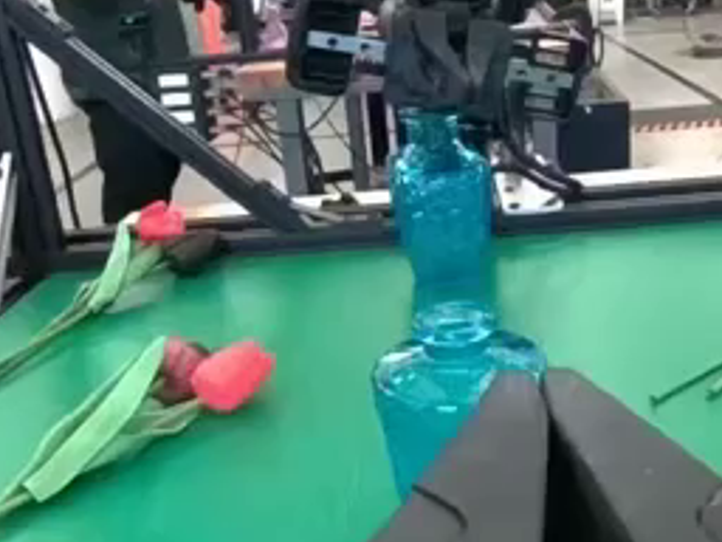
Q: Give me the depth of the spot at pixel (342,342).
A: About 22.9in from the camera.
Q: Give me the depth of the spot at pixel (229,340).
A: About 24.0in from the camera.
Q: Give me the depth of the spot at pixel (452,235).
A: About 25.0in from the camera.
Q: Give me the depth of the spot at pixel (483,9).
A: About 22.0in from the camera.
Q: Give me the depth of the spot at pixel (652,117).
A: About 178.2in from the camera.
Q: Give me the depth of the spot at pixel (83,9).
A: About 87.1in from the camera.
